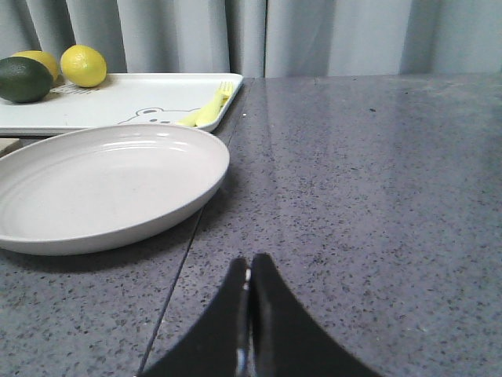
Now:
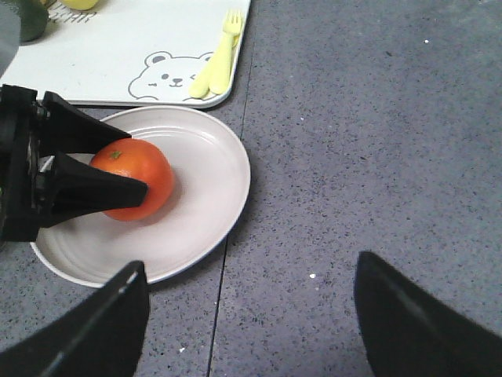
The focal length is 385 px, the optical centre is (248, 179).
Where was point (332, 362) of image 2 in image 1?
hidden
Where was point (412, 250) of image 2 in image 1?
[422, 235]
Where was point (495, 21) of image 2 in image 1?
[470, 93]
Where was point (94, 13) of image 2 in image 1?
[96, 90]
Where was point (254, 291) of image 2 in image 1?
[224, 270]
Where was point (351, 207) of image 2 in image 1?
[343, 202]
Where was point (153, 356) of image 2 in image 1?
[72, 335]
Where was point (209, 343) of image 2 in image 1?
[156, 320]
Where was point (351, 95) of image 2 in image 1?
[338, 132]
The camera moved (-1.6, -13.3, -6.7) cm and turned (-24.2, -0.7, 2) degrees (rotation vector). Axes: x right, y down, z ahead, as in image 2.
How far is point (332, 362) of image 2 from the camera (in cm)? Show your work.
Same point in image 1: hidden, so can't triangulate
Depth ≈ 26.6 cm
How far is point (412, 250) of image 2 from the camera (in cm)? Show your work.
Same point in image 1: (422, 235)
Lens distortion: small
With the camera's turn undone = (422, 235) rotated by (24.2, 0.7, -2) degrees = (433, 62)
Shift in y = 62 − 250 = -188 px
Pixels from centre = 62 − 179 = -117 px
Depth = (focal length × move down − pixels from centre × move ahead) ÷ shift = (385 × (-13.3) − (-117) × (-6.7)) ÷ (-188) = (-5120.5 − 783.9) ÷ (-188) = -5904.4 ÷ (-188) = 31.4 cm
